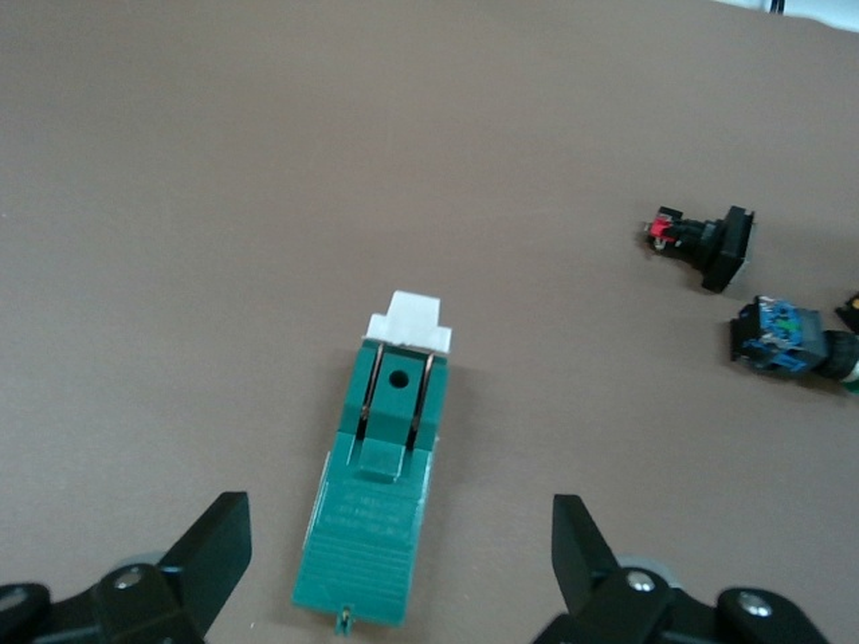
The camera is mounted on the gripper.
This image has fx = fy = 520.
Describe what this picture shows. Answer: A teal plastic device with a white end lies between two black gripper jaws, with a few small dark electrical-looking parts off to the right.
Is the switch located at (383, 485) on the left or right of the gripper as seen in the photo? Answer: Left
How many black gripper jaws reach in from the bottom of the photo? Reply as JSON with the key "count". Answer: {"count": 2}
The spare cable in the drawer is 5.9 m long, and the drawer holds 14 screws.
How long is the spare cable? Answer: The spare cable is 5.9 m long.
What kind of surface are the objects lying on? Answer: A plain greyish-brown flat surface
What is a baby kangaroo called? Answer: A baby kangaroo is called a joey.
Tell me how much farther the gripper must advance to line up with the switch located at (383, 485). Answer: Approx. 5.0 cm
